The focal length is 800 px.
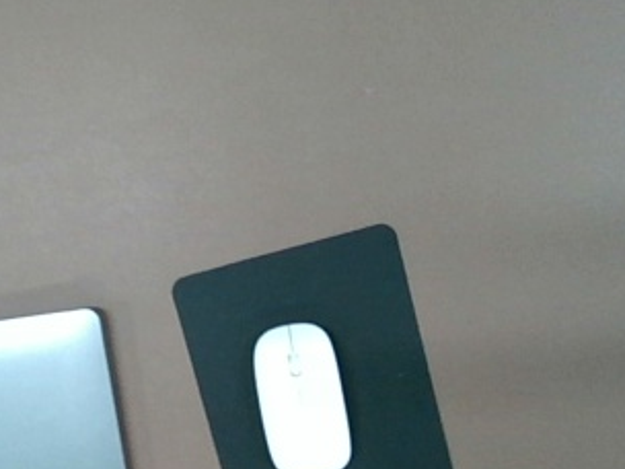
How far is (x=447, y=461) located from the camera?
580 mm

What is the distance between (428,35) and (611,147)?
0.142 metres

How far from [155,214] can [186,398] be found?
0.137 meters

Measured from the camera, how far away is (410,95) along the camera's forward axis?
574 millimetres

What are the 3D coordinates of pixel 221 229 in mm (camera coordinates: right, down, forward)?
(-67, -3, 577)

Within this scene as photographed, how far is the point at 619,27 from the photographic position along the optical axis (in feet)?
1.879

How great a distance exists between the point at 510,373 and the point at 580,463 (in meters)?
0.082

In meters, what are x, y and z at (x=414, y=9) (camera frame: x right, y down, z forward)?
(0.065, -0.149, 0.573)

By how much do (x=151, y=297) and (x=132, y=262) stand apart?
29 millimetres

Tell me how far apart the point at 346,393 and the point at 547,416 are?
0.463 feet

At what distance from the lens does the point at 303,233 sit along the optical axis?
22.72 inches

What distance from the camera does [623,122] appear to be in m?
0.574

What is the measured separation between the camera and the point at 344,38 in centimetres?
57.3

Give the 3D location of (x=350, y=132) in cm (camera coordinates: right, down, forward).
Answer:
(2.4, -6.9, 57.5)

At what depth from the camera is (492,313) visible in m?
0.577

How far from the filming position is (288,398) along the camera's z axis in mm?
559

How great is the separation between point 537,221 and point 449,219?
5.8cm

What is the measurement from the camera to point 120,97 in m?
0.574
